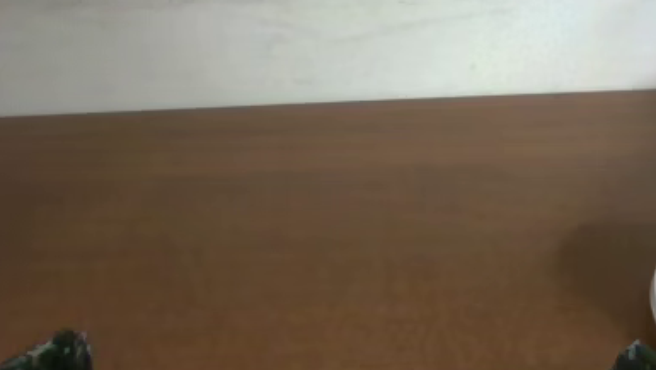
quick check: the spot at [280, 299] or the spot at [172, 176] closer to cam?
the spot at [280, 299]
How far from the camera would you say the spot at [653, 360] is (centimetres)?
8.4 cm
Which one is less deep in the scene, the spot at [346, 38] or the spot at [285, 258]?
the spot at [285, 258]
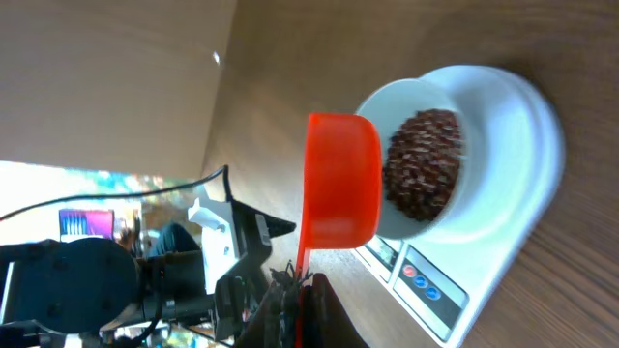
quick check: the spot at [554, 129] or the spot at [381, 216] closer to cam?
the spot at [554, 129]
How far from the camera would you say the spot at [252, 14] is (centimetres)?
76.7 cm
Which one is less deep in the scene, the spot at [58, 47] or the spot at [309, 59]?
the spot at [309, 59]
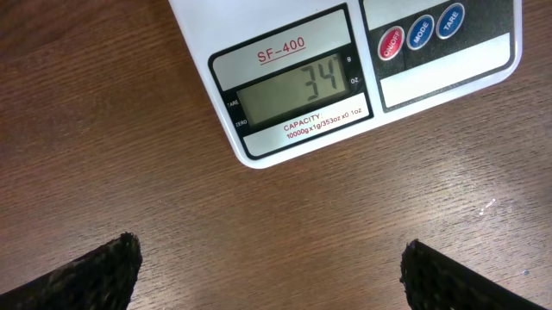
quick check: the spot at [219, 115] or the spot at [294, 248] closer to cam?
the spot at [219, 115]
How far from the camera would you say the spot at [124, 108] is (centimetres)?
15.7 cm
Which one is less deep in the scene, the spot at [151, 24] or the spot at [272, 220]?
the spot at [151, 24]
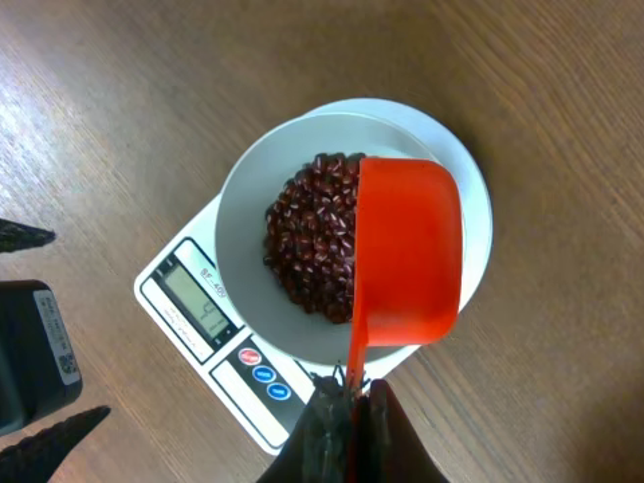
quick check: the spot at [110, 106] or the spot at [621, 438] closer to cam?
the spot at [621, 438]
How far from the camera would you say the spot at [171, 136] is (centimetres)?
31.3 cm
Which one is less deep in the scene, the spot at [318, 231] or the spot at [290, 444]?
the spot at [290, 444]
